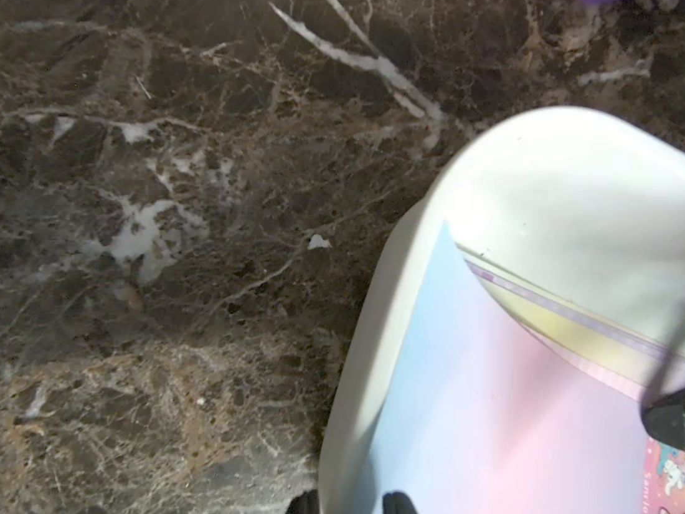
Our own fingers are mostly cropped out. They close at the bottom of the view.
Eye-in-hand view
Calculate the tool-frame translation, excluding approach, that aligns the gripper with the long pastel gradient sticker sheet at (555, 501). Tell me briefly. Move 0.090 meters right and 0.073 meters down.
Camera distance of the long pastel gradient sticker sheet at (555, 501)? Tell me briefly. About 0.178 meters from the camera.
